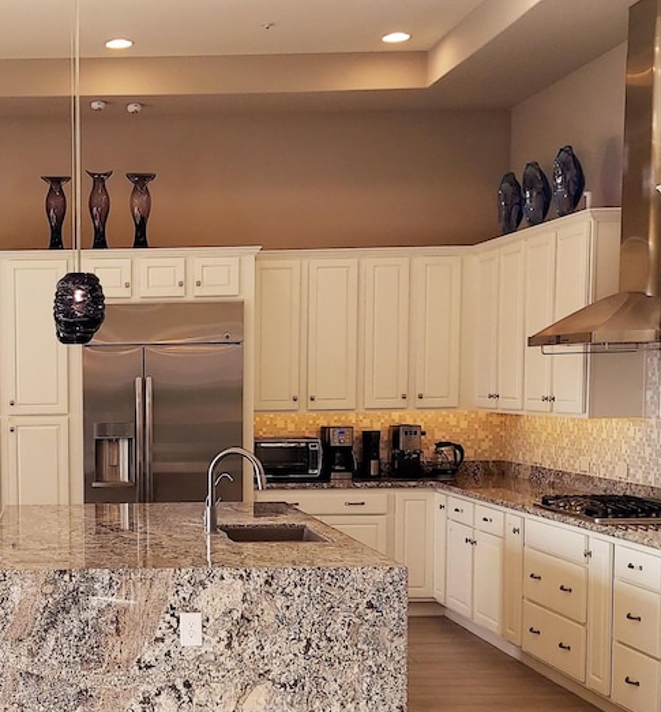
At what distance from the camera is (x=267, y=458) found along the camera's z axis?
757cm

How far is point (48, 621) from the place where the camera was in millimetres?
3962

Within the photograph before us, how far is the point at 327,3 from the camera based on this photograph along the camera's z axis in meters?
6.17

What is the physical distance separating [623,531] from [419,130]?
3.88 metres

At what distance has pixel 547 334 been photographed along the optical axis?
18.8 feet

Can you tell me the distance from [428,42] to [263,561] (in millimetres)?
4061

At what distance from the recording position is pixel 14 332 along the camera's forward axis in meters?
7.35

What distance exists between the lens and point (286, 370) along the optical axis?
757 cm

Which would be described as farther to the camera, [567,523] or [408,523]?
[408,523]

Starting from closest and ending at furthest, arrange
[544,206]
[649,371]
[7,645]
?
[7,645] < [649,371] < [544,206]

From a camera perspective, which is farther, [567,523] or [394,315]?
[394,315]

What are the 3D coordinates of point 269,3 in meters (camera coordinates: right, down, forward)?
(-0.33, -1.87, 6.15)

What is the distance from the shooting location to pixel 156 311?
7238mm

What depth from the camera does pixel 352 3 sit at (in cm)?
618

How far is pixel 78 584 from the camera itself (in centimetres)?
396

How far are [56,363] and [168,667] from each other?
3716 mm

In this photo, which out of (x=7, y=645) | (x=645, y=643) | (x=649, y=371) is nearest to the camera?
(x=7, y=645)

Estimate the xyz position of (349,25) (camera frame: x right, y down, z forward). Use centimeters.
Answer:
(11, -189, 659)

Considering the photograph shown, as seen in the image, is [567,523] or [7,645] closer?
[7,645]

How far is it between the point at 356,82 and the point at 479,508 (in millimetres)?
2773

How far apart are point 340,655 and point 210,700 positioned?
0.48 m

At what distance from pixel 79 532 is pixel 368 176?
4000mm

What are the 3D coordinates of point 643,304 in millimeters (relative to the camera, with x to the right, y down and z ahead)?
(1440, -235, 5265)
